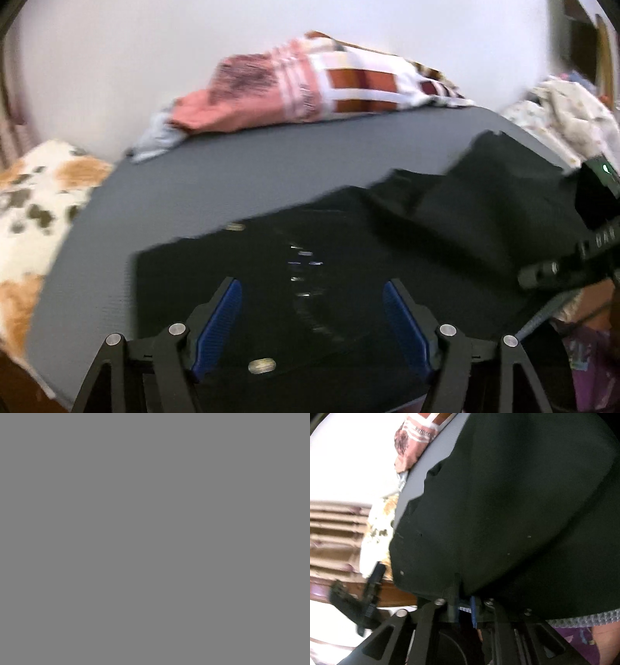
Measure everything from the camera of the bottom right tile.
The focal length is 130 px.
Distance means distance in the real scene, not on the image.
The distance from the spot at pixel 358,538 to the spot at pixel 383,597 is 61.4 centimetres.
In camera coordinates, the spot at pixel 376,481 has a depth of 67.8 centimetres.
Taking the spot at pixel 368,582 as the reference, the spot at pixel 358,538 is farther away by 59.4 centimetres.
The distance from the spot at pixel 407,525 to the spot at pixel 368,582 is 17.9 centimetres.
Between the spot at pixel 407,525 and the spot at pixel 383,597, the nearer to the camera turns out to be the spot at pixel 407,525.
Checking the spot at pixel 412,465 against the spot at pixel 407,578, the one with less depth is the spot at pixel 407,578.
